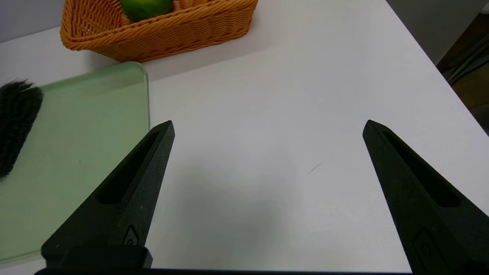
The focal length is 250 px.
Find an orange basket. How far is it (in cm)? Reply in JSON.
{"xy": [153, 34], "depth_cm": 34.6}
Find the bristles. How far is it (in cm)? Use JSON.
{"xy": [15, 122], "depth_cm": 36.3}
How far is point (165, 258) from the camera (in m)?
0.277
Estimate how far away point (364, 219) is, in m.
0.265
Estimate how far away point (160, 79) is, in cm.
39.2
